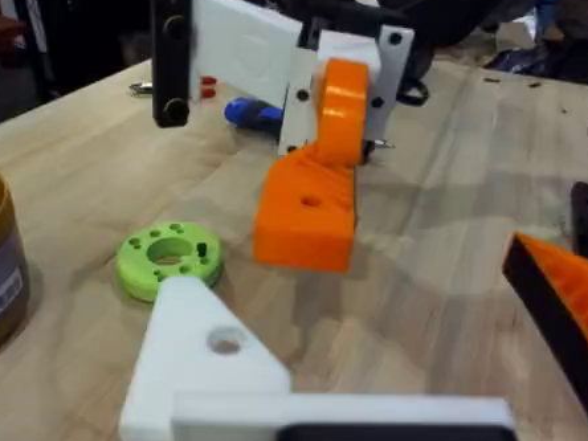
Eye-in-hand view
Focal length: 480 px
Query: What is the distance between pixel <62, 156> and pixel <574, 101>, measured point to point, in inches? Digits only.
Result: 30.4
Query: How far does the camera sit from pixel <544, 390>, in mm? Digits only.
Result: 339
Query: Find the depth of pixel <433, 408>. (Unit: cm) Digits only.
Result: 10.4
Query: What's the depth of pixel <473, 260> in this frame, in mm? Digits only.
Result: 450
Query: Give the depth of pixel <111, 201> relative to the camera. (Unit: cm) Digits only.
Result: 50.4
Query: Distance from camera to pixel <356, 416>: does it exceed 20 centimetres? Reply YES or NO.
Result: NO
